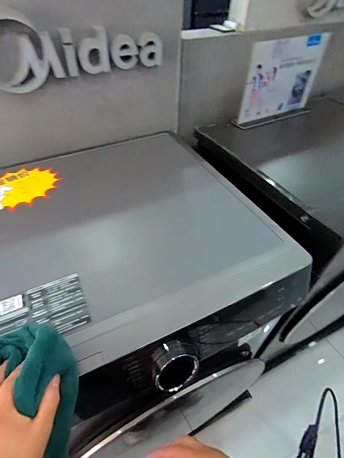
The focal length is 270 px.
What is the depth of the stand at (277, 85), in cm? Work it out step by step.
Opposite edges: (236, 124), (330, 33)
Physical span ≈ 40.0 cm
Span in pixels = √((330 - 236)² + (124 - 33)²) = 131 px
Depth = focal length · physical span / span in pixels = 270 · 40.0 / 131 = 82.4 cm
